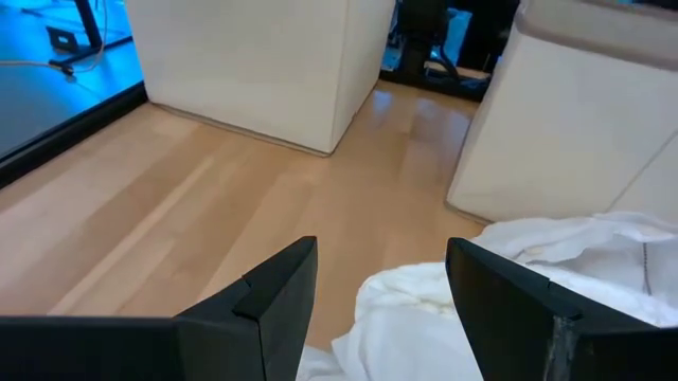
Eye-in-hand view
The point at [326, 194] vs the point at [423, 303], which is nearer the lens?
Pretty sure it's the point at [423, 303].

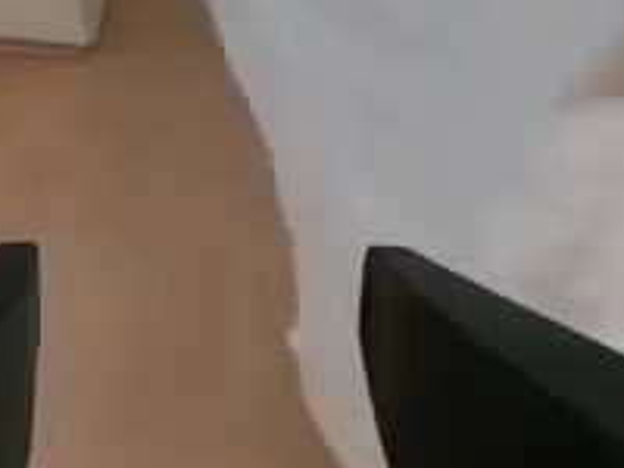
The point at [622, 157] vs the point at [519, 435], which is nearer the lens?
Pretty sure it's the point at [519, 435].

